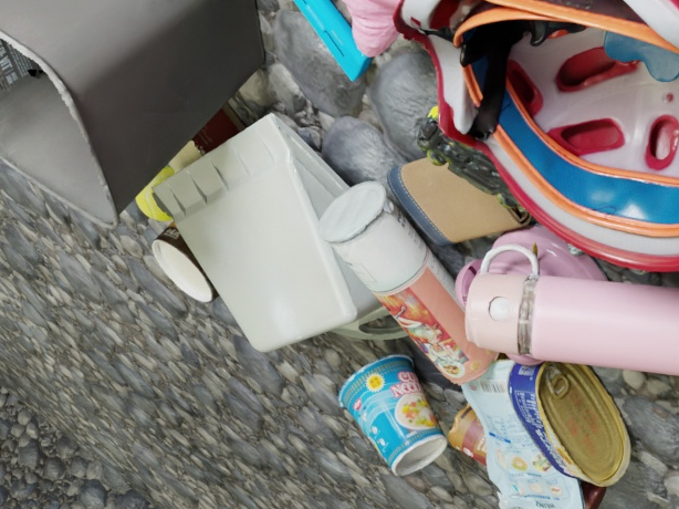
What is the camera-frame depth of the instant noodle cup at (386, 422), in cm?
114.1
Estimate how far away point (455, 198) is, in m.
0.850
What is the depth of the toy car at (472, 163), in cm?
71.2
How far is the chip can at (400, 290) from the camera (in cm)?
94.4
